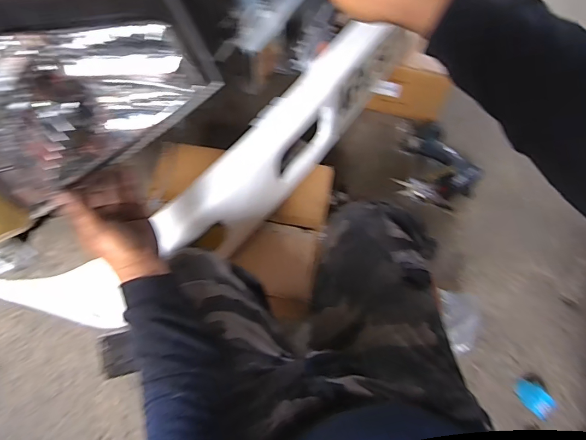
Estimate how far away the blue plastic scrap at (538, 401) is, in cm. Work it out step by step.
Edges: (517, 380), (550, 413)
Actual span ≈ 10.4 cm
Span in the image = √((550 - 517)² + (413 - 380)²) = 47 px
Focal length ≈ 380 px
Depth = focal length × actual span / span in the image = 380 × 10.4 / 47 = 84.1 cm
